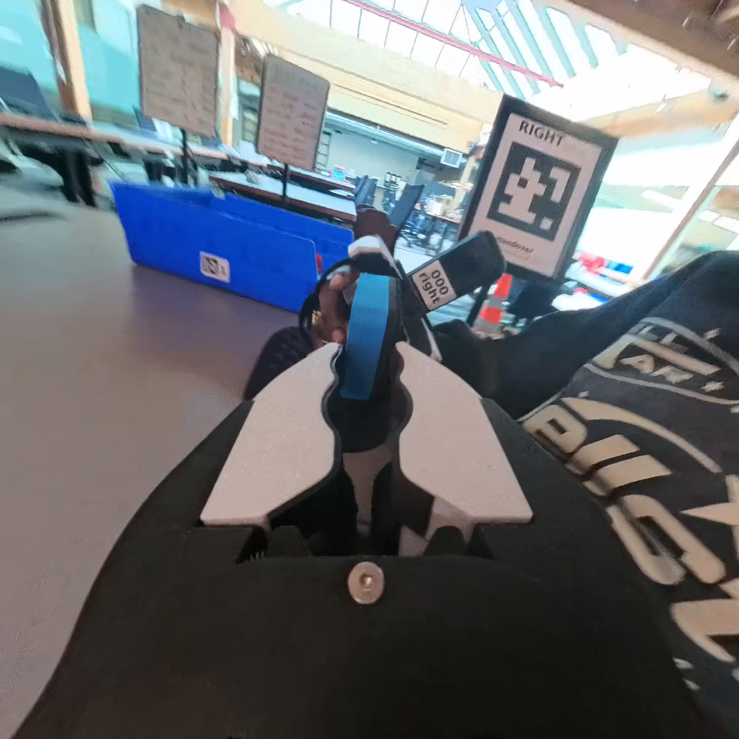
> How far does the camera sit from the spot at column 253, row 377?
25.9 centimeters.
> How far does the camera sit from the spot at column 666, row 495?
20.6 centimeters.
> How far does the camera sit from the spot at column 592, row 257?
450.6 centimeters.
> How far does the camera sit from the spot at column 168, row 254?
42.9 centimeters.
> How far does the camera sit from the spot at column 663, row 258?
403.4 centimeters.
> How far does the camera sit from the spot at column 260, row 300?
44.1 centimeters.
